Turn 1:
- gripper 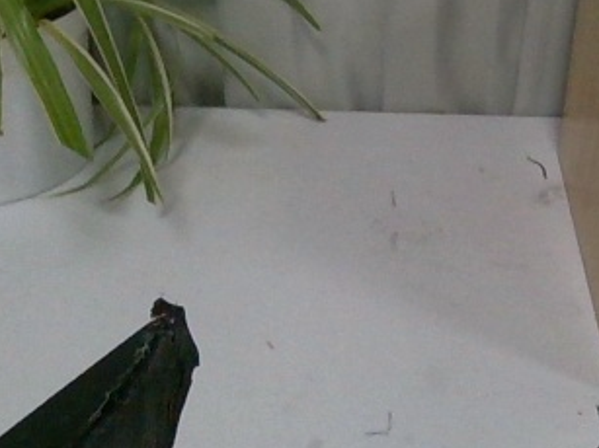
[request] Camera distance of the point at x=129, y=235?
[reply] 22.2 inches from the camera.
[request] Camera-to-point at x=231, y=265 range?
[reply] Close to 20.9 inches.
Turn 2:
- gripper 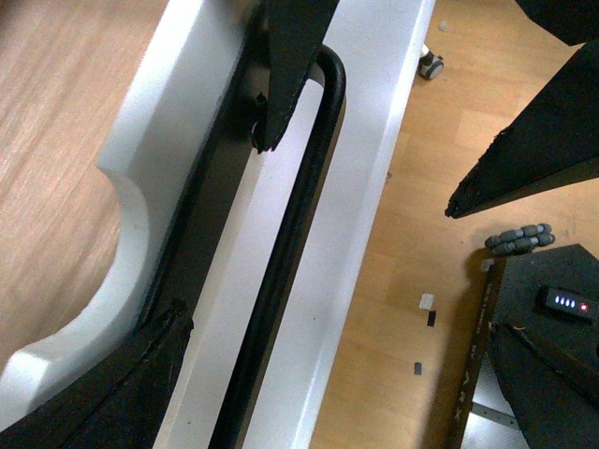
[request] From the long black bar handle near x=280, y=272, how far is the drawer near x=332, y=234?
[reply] 6.8 inches
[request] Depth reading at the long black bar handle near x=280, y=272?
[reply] Around 4.1 inches.
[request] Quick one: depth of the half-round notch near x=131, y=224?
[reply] About 3.6 inches.
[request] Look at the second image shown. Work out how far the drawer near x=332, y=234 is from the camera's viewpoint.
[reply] Its depth is about 10.9 inches.
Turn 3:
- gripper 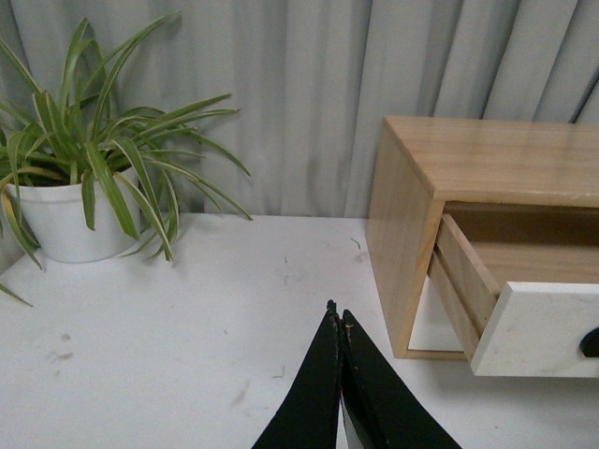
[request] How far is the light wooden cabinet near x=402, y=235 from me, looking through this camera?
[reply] 15.9 inches from the camera.
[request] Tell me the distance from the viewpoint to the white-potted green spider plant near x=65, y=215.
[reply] The white-potted green spider plant near x=65, y=215 sits about 19.2 inches away.
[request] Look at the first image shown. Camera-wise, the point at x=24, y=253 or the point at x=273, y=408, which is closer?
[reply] That would be the point at x=273, y=408.
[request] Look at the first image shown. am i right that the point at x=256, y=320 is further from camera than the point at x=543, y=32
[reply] No
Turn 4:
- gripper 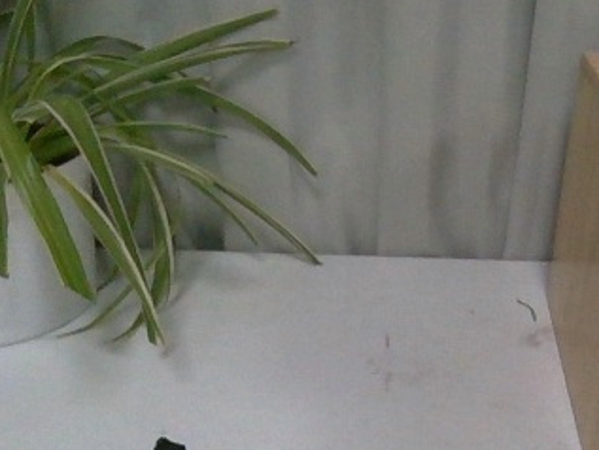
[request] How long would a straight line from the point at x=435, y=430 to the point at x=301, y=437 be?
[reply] 3.5 inches
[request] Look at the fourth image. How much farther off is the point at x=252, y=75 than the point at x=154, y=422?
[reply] It's 5.2 inches deeper.
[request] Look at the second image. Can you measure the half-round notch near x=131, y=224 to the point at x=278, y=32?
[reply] Around 2.4 inches, point to point.
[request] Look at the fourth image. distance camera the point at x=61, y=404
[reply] I'd estimate 20.8 inches.
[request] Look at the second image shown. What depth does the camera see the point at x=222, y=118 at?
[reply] Estimated at 4.0 inches.
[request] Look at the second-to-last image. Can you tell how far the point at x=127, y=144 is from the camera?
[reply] Somewhere near 17.9 inches.
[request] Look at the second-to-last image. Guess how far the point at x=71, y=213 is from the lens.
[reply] 19.1 inches.
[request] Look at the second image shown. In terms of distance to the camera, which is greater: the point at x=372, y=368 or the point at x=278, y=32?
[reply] the point at x=372, y=368
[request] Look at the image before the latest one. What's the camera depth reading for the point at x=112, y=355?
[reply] 16.1 inches, roughly.
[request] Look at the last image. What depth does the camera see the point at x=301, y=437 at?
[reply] Close to 19.0 inches.
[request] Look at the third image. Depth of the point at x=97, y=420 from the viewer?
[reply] I'd say 13.6 inches.
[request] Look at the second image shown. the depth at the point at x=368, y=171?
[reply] Approximately 11.2 inches.
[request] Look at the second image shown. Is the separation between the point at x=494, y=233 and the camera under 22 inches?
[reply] No
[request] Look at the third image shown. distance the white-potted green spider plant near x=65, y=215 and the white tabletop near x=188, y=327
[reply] I'd say 8.8 inches.
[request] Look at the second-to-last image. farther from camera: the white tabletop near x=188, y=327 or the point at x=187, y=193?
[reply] The farther one is the point at x=187, y=193.
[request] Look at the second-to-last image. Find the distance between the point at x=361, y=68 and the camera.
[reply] 21.9 inches from the camera.
